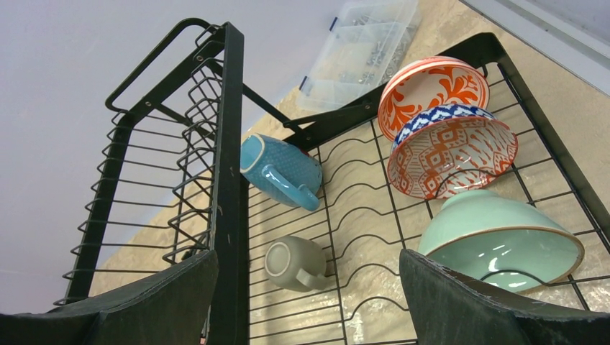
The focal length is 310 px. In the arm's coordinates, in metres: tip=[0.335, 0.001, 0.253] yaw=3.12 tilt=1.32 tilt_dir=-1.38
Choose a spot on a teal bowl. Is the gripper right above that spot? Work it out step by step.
Teal bowl: pixel (503, 223)
Where the gripper would land: (444, 300)
Gap right in the image ≈ 0.073 m
Gap up in the image ≈ 0.034 m
Image right, in the arm's axes = (cos(yaw), sin(yaw)) = (cos(3.12), sin(3.12)) = (-1.000, 0.022)
Image up, in the arm's axes = (-sin(yaw), cos(yaw)) = (-0.022, -1.000)
Move = gap right * image right + gap up * image up = 0.073 * (-1.000, 0.022) + 0.034 * (-0.022, -1.000) = (-0.074, -0.032) m
New position = tip + move = (0.335, 0.001) + (-0.074, -0.032) = (0.261, -0.031) m
Length of the move = sqrt((-0.074)^2 + (-0.032)^2) = 0.081 m
Lined up (within 0.02 m)? 0.081 >= 0.02, so no
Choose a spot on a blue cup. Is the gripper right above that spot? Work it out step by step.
Blue cup: pixel (283, 172)
Where the gripper would land: (444, 300)
Gap right in the image ≈ -0.141 m
Gap up in the image ≈ 0.155 m
Image right, in the arm's axes = (cos(yaw), sin(yaw)) = (cos(3.12), sin(3.12)) = (-1.000, 0.022)
Image up, in the arm's axes = (-sin(yaw), cos(yaw)) = (-0.022, -1.000)
Move = gap right * image right + gap up * image up = -0.141 * (-1.000, 0.022) + 0.155 * (-0.022, -1.000) = (0.138, -0.158) m
New position = tip + move = (0.335, 0.001) + (0.138, -0.158) = (0.473, -0.157) m
Length of the move = sqrt(0.138^2 + (-0.158)^2) = 0.210 m
Lined up (within 0.02 m)? 0.210 >= 0.02, so no
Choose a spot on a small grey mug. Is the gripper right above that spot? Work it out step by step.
Small grey mug: pixel (295, 259)
Where the gripper would land: (444, 300)
Gap right in the image ≈ -0.139 m
Gap up in the image ≈ 0.051 m
Image right, in the arm's axes = (cos(yaw), sin(yaw)) = (cos(3.12), sin(3.12)) = (-1.000, 0.022)
Image up, in the arm's axes = (-sin(yaw), cos(yaw)) = (-0.022, -1.000)
Move = gap right * image right + gap up * image up = -0.139 * (-1.000, 0.022) + 0.051 * (-0.022, -1.000) = (0.138, -0.054) m
New position = tip + move = (0.335, 0.001) + (0.138, -0.054) = (0.473, -0.053) m
Length of the move = sqrt(0.138^2 + (-0.054)^2) = 0.148 m
Lined up (within 0.02 m)? 0.148 >= 0.02, so no
